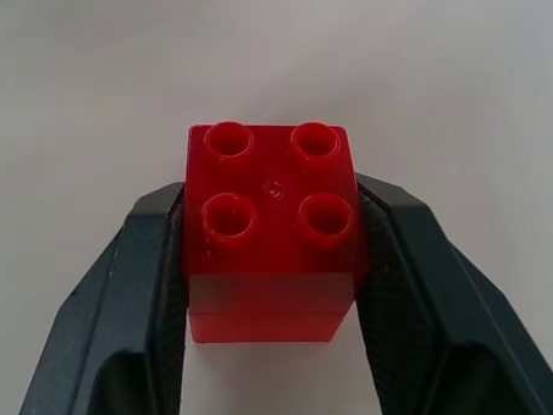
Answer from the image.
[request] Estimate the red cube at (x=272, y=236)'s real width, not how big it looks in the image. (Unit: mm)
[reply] 29 millimeters
